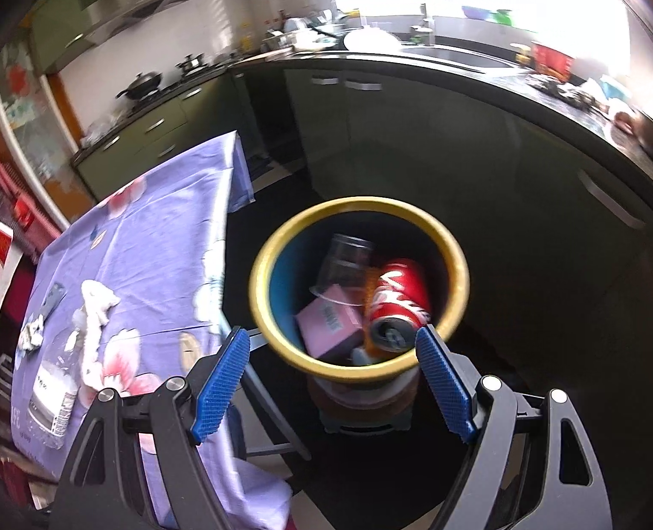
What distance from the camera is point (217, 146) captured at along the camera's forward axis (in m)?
0.41

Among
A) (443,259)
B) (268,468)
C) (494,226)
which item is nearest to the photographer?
(443,259)

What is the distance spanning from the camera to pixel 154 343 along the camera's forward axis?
204 millimetres

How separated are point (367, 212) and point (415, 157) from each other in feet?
1.16

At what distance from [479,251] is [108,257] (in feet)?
2.51

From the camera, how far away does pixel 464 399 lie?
0.07m

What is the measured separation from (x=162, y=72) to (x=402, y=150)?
6.756 feet

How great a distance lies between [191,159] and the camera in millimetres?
403

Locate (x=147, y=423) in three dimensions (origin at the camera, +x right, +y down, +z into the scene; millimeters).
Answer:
(-55, 49, 56)

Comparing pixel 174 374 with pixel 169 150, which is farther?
pixel 169 150

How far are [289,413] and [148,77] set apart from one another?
7.230 feet

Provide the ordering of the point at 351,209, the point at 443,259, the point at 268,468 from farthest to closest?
1. the point at 268,468
2. the point at 351,209
3. the point at 443,259

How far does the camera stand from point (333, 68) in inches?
23.74

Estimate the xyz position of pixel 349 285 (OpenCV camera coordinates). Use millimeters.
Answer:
(30, 27, 348)

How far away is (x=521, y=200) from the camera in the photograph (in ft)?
1.25

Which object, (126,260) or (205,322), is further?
(126,260)

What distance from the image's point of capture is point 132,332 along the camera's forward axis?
0.709ft

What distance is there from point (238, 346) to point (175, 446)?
5.8 centimetres

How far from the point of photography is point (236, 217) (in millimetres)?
1455

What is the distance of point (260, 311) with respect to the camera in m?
0.26

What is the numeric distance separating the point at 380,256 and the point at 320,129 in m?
0.74

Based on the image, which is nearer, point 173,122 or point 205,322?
point 205,322

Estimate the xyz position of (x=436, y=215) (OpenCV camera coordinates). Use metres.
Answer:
(0.289, -0.131, 0.644)
